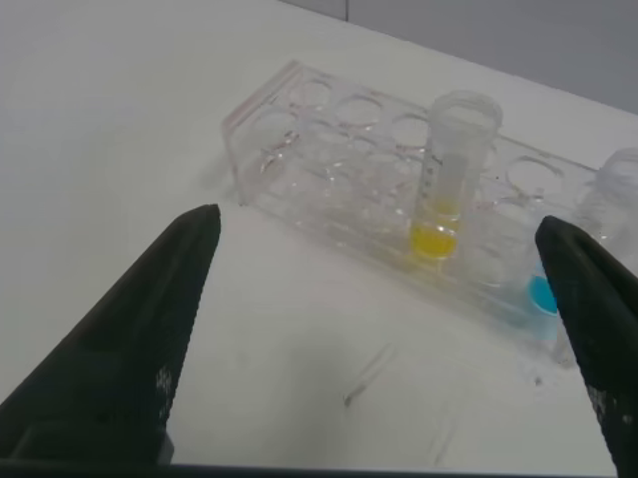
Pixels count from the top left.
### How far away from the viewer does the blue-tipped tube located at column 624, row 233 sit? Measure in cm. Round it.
~18 centimeters

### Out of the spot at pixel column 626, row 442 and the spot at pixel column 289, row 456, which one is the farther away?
the spot at pixel column 289, row 456

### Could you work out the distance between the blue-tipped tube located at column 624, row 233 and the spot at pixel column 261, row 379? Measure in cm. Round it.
~20 centimeters

